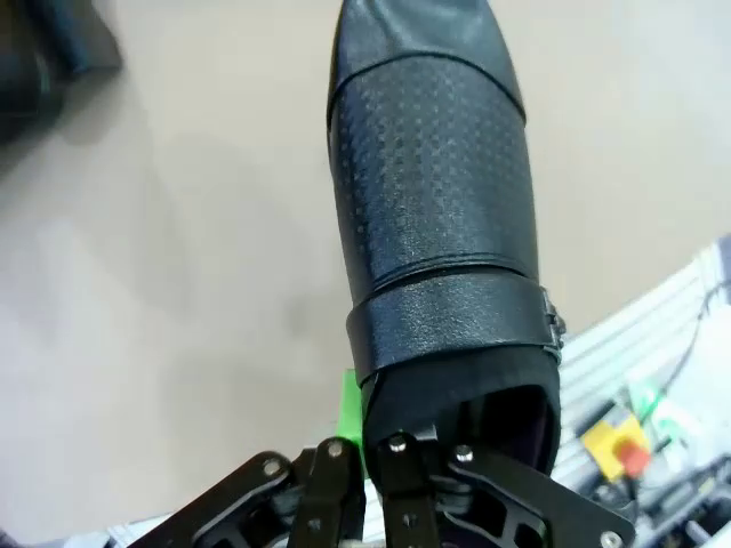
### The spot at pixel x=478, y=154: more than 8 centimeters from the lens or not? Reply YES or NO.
YES

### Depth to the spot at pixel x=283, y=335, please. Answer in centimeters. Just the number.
30.7

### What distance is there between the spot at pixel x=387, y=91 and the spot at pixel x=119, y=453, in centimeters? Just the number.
38.1

